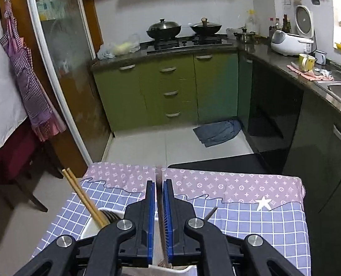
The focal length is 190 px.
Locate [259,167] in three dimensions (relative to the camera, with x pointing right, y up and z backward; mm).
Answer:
(717, -233, -1404)

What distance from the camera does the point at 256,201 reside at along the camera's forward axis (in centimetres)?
39.2

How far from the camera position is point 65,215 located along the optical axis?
412mm

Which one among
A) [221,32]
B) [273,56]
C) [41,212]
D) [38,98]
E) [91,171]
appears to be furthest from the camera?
[221,32]

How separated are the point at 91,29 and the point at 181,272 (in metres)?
2.012

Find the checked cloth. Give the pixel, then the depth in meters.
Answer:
(266,231), 0.328 meters

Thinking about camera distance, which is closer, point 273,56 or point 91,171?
point 91,171

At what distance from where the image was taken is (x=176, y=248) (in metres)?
0.070

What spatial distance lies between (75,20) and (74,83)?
614mm

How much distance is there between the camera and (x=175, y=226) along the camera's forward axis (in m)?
0.082

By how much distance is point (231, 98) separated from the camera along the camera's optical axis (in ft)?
5.727

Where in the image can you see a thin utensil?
(161, 215)

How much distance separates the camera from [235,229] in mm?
347

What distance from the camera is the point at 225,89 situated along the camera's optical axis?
1.689 m

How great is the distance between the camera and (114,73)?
5.053ft

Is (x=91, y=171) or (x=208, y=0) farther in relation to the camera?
(x=208, y=0)

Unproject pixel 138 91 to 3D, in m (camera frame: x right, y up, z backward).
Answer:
(-0.282, 0.420, -1.659)

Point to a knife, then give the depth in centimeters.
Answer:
(159, 185), 11.4 centimeters

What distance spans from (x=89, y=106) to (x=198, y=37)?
3.938 ft

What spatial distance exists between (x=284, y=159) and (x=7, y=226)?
7.341 feet
